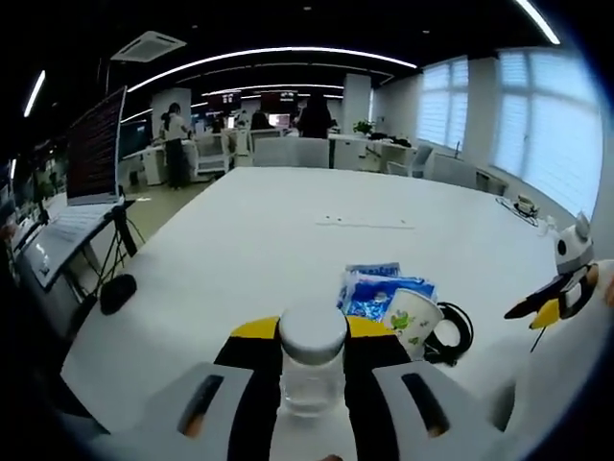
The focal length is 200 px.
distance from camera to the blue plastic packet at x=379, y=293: 28.8 centimetres.
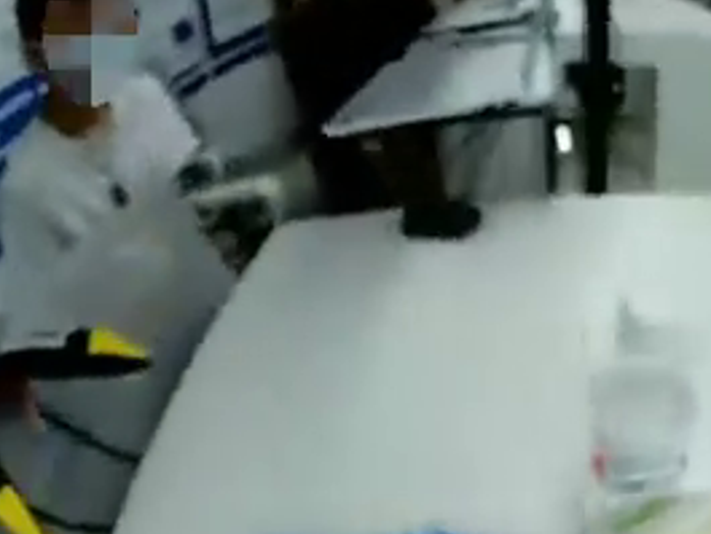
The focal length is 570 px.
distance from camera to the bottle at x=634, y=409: 23.1 centimetres.
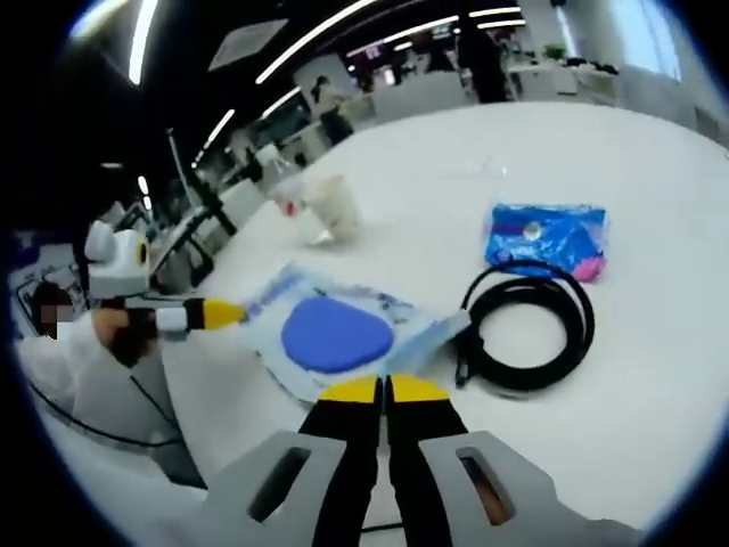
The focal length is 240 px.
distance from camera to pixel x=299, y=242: 43.0 centimetres.
